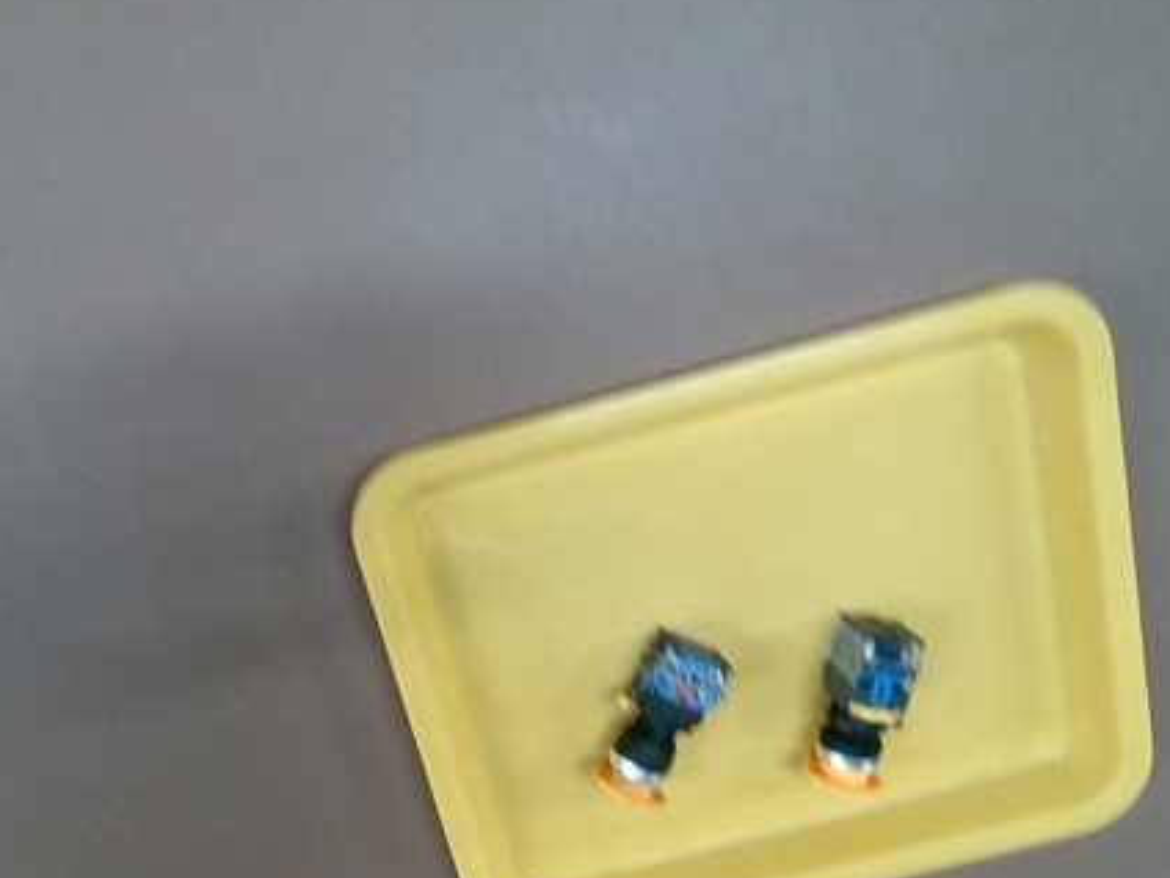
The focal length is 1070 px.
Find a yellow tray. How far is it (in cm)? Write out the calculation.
Position in the image: (917, 465)
Opposite edges: (415, 731), (1131, 535)
Apparent span = √((1131 − 415)² + (731 − 535)²) = 742 px
True span ≈ 33.2 cm
Distance = focal length × true span ÷ apparent span = 1070 × 33.2 ÷ 742 = 47.9 cm
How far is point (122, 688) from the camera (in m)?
0.512
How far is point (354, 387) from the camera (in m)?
0.472
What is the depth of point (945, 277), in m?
0.460
